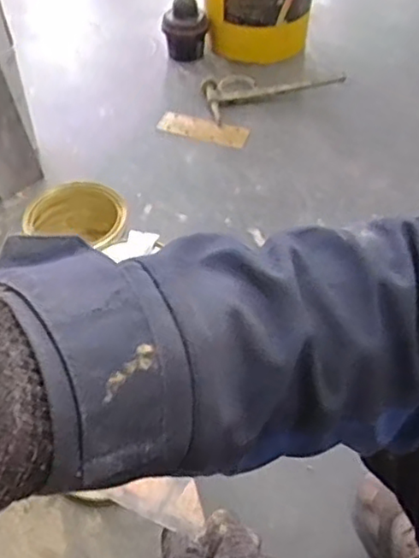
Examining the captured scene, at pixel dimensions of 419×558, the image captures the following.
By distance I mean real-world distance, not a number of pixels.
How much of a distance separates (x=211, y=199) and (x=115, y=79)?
0.447 m

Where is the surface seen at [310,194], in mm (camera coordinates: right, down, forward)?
(190, -159, 1205)

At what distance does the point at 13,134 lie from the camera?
1237 millimetres

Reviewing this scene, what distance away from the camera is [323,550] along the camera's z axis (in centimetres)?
79.9

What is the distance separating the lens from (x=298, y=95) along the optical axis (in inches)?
56.06

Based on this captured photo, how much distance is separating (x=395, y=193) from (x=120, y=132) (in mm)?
586

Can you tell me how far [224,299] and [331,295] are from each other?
0.166ft

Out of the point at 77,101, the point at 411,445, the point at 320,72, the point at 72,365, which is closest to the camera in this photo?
the point at 72,365

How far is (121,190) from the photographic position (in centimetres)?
126.5

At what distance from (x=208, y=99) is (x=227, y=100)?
4.5cm

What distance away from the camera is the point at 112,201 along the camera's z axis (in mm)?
1093

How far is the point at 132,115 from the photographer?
1.421 meters

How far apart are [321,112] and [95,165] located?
50.1cm

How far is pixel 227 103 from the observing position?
1.428 meters

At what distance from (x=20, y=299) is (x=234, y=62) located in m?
1.433

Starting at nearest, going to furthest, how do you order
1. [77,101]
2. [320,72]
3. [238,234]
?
1. [238,234]
2. [77,101]
3. [320,72]

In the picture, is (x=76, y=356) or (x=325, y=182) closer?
(x=76, y=356)

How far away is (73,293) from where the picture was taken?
21.1 cm

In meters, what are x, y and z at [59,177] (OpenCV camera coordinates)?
(-0.295, -0.200, 1.261)

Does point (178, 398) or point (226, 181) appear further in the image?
point (226, 181)

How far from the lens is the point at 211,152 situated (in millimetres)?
1324

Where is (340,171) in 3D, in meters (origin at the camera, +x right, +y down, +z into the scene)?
(0.265, -0.218, 1.300)

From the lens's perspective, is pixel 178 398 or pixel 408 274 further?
pixel 408 274
